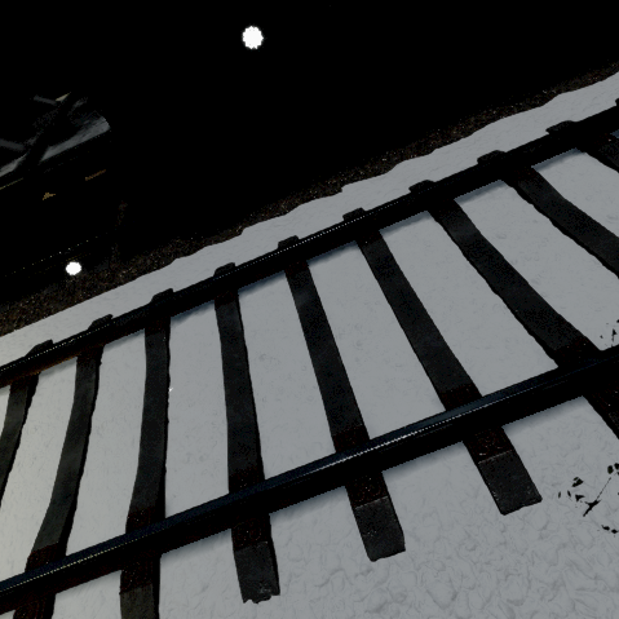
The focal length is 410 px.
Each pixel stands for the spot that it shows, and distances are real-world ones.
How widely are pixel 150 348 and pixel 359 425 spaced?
2.24m

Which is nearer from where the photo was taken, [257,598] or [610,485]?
[610,485]

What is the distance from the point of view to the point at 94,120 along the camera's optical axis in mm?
4774

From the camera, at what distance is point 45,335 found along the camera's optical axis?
492cm

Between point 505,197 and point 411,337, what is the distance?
1781 millimetres

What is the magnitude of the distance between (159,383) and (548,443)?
9.79 ft

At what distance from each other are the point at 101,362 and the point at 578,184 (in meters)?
4.82

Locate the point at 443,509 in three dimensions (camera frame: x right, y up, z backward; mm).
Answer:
(749, -1109, -2454)

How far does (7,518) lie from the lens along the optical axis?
3417 mm

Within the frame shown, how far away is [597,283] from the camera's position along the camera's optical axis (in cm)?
303

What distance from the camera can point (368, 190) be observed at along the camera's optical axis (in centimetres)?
474

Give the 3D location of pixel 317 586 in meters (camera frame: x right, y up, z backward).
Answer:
(0.04, -1.52, -2.45)

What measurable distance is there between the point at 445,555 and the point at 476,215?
2.75 meters

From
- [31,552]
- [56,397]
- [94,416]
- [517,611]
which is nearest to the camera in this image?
[517,611]

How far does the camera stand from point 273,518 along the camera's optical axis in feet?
8.96

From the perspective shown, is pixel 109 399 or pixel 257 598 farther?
pixel 109 399

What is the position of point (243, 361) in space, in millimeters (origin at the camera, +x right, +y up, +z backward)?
(-568, -427, -3577)

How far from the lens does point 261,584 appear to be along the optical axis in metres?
2.51

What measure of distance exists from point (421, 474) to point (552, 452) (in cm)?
74

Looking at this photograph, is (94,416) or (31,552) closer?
(31,552)

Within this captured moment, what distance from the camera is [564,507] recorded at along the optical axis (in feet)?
7.61

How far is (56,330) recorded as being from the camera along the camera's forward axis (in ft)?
16.2

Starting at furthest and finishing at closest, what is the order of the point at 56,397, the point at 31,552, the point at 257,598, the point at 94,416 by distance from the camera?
the point at 56,397, the point at 94,416, the point at 31,552, the point at 257,598
